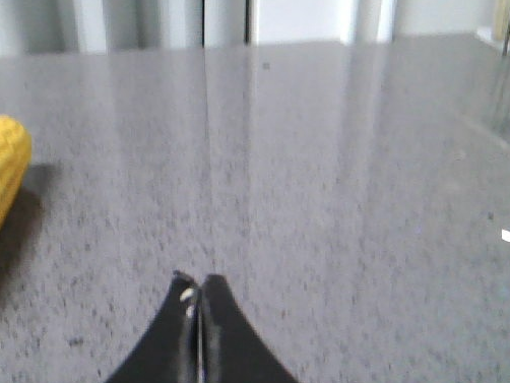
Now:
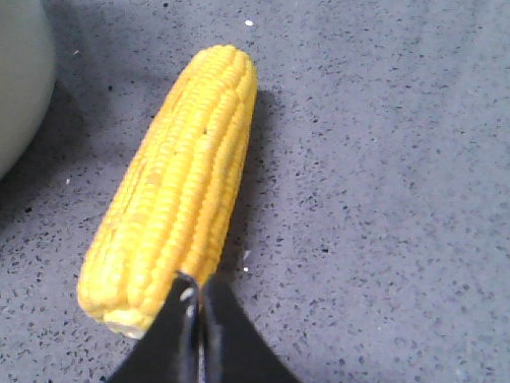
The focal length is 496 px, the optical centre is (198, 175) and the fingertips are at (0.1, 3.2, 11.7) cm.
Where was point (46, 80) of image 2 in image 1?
out of view
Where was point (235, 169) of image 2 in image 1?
[0, 188]
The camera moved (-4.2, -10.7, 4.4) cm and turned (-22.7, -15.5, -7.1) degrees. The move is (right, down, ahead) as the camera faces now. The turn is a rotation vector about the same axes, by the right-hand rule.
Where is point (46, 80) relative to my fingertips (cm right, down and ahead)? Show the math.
In image 1: out of view, so can't triangulate
Estimated depth ≈ 26.0 cm
Right of the camera = (x − centre x) × depth ÷ focal length = (46 − 198) × 26.0 ÷ 496 = -8.0 cm
Down from the camera = (y − centre y) × depth ÷ focal length = (80 − 175) × 26.0 ÷ 496 = -5.0 cm
Offset = (right, down, depth) − fingertips = (-8.0, -5.0, 26.0) − (0.1, 3.2, 11.7) = (-8.1, -8.2, 14.3) cm
Is that point where the fingertips would close? no
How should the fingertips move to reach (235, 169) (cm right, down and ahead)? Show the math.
In image 1: (0, 188)
Lens distortion: small
Corrected for the turn = (0, 188) rotated by (22.7, 15.5, 7.1) degrees = (148, -29)
Disparity in y = -29 − 169 = -198 px
Pixels from centre = -29 − 175 = -204 px
Depth = (focal length × move down − pixels from centre × move ahead) ÷ disparity = (496 × (-10.7) − (-204) × 4.4) ÷ (-198) = (-5307.2 − (-897.6)) ÷ (-198) = -4409.6 ÷ (-198) = 22.3 cm
Right of the camera = (x − centre x) × depth ÷ focal length = (235 − 198) × 22.3 ÷ 496 = 1.7 cm
Down from the camera = (y − centre y) × depth ÷ focal length = (169 − 175) × 22.3 ÷ 496 = -0.3 cm
Offset = (right, down, depth) − fingertips = (1.7, -0.3, 22.3) − (0.1, 3.2, 11.7) = (1.6, -3.5, 10.6) cm
Is that point where the fingertips would close? no
